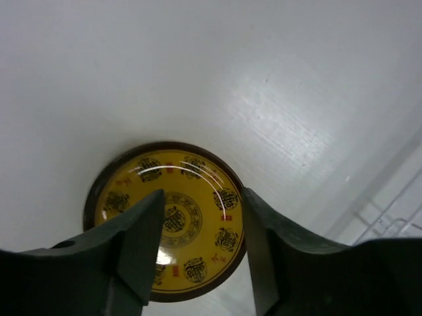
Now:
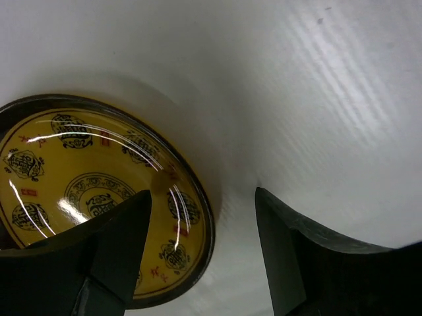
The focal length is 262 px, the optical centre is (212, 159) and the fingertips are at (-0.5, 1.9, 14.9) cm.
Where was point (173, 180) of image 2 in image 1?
[216, 181]
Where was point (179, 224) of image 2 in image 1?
[224, 213]
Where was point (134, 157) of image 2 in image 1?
[189, 175]
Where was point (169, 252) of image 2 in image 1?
[221, 238]
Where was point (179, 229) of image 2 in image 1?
[225, 217]
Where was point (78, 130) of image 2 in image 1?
[152, 167]
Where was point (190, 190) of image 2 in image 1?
[228, 184]
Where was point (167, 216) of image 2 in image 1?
[215, 210]
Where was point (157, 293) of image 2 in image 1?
[221, 273]
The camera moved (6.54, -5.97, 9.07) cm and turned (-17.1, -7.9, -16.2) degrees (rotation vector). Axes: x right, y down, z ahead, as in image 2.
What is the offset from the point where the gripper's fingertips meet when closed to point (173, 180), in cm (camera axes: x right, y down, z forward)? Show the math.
Match in image 1: (216, 181)
Lens distortion: small
Corrected for the turn = (216, 181) rotated by (17.1, 7.9, 16.2) degrees = (257, 108)
Shift in x = 257 - 173 = 84 px
Pixels from centre = 257 - 212 = 45 px
Depth = (focal length * move right - pixels from centre * move ahead) / shift = (262 * 6.54 - 45 * 9.07) / 84 = (1713.48 - 408.15) / 84 = 1305.33 / 84 = 15.5 cm
Right of the camera = (x - centre x) * depth / focal length = (173 - 212) * 15.5 / 262 = -2.3 cm
Down from the camera = (y - centre y) * depth / focal length = (180 - 159) * 15.5 / 262 = 1.2 cm
Offset = (right, down, depth) - fingertips = (-2.3, 1.2, 15.5) - (-0.5, 1.9, 14.9) = (-1.8, -0.7, 0.6) cm
If I closed now, would that point be between the fingertips? maybe
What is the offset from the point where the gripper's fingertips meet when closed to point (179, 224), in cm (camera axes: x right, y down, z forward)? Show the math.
Match in image 1: (224, 213)
Lens distortion: small
Corrected for the turn = (224, 213) rotated by (17.1, 7.9, 16.2) degrees = (255, 141)
Shift in y = 141 - 224 = -83 px
Pixels from centre = 141 - 159 = -18 px
Depth = (focal length * move down - pixels from centre * move ahead) / shift = (262 * (-5.97) - (-18) * 9.07) / (-83) = (-1564.14 - (-163.26)) / (-83) = -1400.88 / (-83) = 16.9 cm
Right of the camera = (x - centre x) * depth / focal length = (179 - 212) * 16.9 / 262 = -2.1 cm
Down from the camera = (y - centre y) * depth / focal length = (224 - 159) * 16.9 / 262 = 4.2 cm
Offset = (right, down, depth) - fingertips = (-2.1, 4.2, 16.9) - (-0.5, 1.9, 14.9) = (-1.6, 2.3, 2.0) cm
If I closed now, would that point be between the fingertips? no
